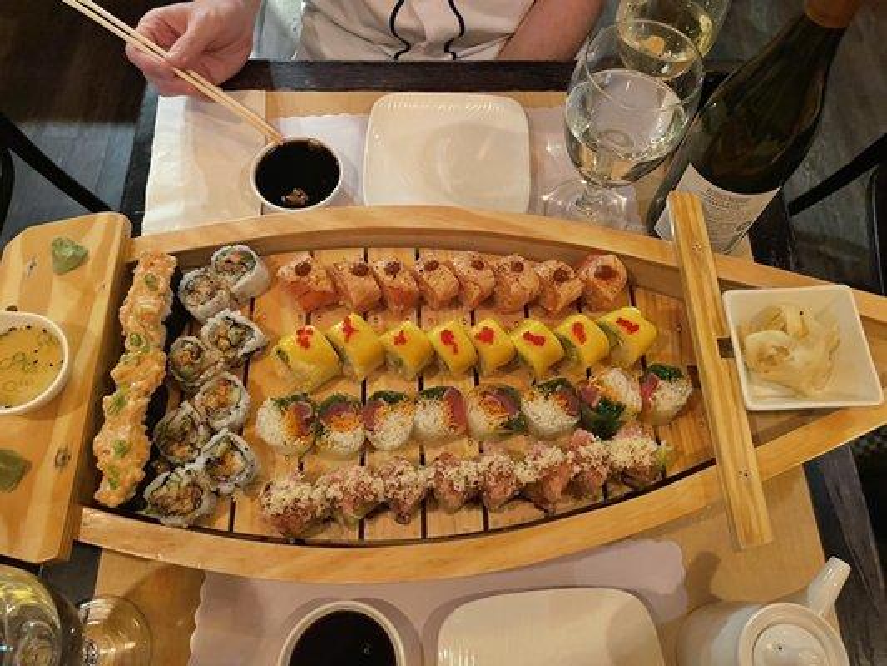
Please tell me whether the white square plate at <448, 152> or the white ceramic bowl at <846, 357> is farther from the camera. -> The white square plate
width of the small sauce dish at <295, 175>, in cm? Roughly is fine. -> 8 cm
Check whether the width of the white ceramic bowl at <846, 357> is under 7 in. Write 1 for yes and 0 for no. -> 1
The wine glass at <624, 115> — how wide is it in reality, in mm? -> 97 mm
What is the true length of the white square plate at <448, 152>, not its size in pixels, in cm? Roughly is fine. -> 14 cm
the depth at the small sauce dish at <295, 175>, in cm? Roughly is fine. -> 98 cm
